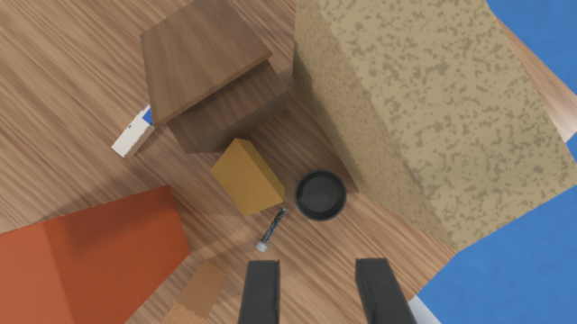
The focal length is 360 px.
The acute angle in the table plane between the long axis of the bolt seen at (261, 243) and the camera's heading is 33°.
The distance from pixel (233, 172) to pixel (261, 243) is 3.6 inches.
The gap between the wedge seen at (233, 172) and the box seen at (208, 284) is 2.5 inches.
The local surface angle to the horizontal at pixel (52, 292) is 0°.
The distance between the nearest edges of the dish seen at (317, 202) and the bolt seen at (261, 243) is 0.5 inches.
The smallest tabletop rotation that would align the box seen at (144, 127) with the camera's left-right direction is 51°.
